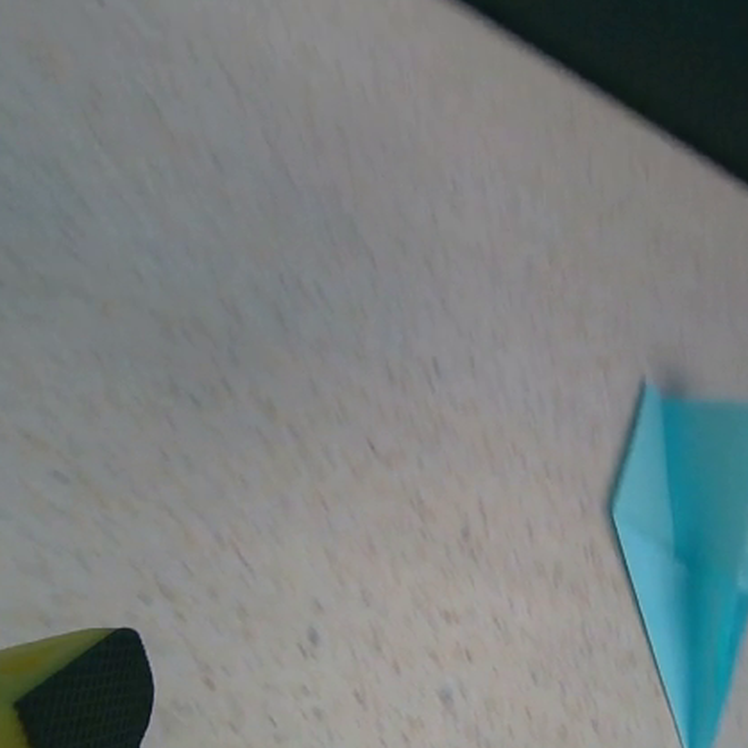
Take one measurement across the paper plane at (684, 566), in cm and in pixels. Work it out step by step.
True size ≈ 17.7 cm
Edge pixels: (676, 722), (694, 399)
Size in the image = sqrt((694 - 676)^2 + (722 - 399)^2) = 324 px
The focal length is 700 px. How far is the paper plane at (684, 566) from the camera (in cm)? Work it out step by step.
Distance from the camera = focal length * true size / size in the image = 700 * 17.7 / 324 = 38.2 cm
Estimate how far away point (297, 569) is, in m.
0.280
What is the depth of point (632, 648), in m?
0.356
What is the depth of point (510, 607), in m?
0.326
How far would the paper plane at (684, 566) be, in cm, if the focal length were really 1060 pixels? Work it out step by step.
Distance from the camera = focal length * true size / size in the image = 1060 * 17.7 / 324 = 57.9 cm
